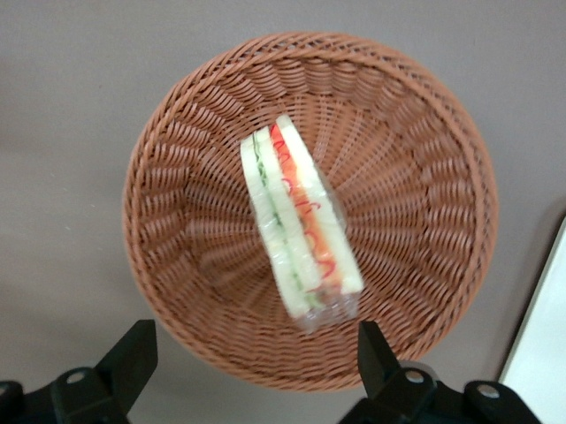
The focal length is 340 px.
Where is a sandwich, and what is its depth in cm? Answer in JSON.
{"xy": [298, 238], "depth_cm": 21.5}
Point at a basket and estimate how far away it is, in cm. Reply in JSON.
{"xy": [425, 220], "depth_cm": 30.5}
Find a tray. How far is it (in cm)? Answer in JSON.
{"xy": [540, 354], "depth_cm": 34.5}
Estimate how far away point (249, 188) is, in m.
0.25
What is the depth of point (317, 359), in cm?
31.9
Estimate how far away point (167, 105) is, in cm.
24.9
